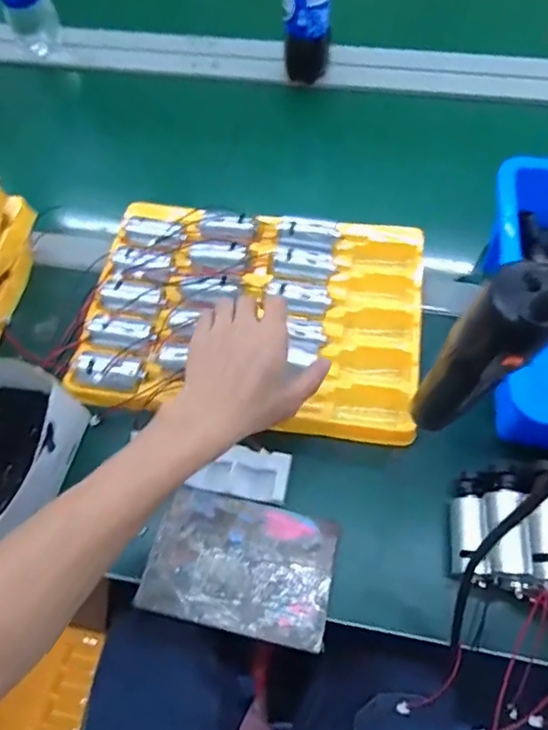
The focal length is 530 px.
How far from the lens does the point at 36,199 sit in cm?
98.4

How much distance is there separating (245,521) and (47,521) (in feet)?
0.571

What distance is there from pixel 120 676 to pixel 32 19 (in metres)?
0.889

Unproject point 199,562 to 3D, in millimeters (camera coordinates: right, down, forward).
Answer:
(-61, 161, 433)

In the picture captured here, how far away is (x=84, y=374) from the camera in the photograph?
1.600 feet

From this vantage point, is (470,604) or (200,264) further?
(200,264)

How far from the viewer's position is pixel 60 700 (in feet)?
2.996

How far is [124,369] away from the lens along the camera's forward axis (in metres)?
0.486

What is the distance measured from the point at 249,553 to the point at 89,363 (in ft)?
0.734

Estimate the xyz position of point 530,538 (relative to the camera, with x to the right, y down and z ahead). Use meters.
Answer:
(0.177, 0.119, 0.365)

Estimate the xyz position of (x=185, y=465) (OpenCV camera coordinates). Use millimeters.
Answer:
(-57, 65, 342)

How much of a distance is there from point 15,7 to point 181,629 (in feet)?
2.788

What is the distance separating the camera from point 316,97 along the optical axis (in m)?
0.787

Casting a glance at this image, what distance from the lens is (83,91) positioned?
86.1 centimetres

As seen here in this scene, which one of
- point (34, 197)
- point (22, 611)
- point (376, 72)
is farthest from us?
point (34, 197)

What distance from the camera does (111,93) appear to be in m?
0.859

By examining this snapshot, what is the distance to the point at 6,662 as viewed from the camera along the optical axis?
29.8 centimetres

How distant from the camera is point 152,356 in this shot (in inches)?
19.87

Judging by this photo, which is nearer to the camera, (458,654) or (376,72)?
(458,654)

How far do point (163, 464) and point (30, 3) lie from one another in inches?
29.91

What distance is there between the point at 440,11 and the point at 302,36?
24.26 inches

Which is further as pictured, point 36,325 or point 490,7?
point 490,7

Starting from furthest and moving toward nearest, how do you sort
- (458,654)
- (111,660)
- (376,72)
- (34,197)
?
(34,197) → (376,72) → (111,660) → (458,654)
